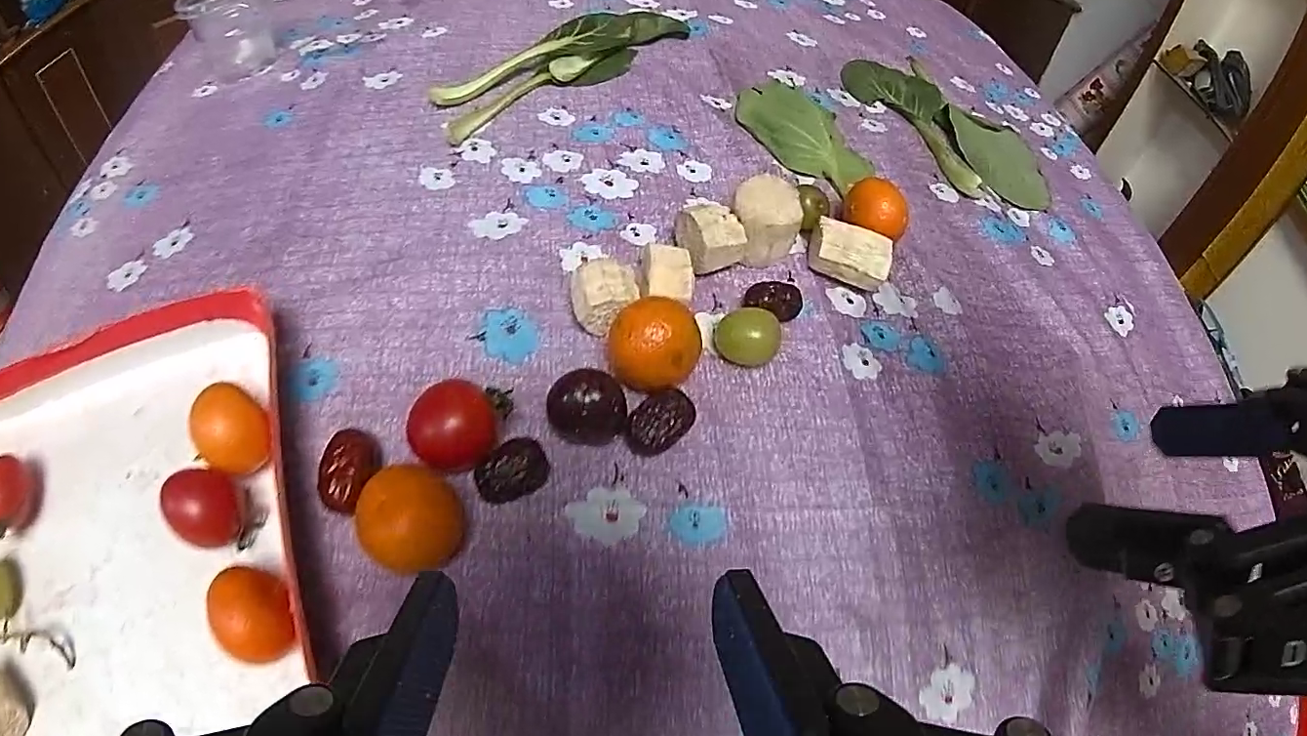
(1) Would it be wrong to deny that the small orange at (653,338) is to the right of the red tomato at (454,427), from the camera's perspective?
Solution: yes
(2) If the green tomato at (746,338) started tipping sideways toward the red tomato at (454,427), which side of the green tomato at (746,338), left or right as the camera sees it, would need a brace?
Solution: left
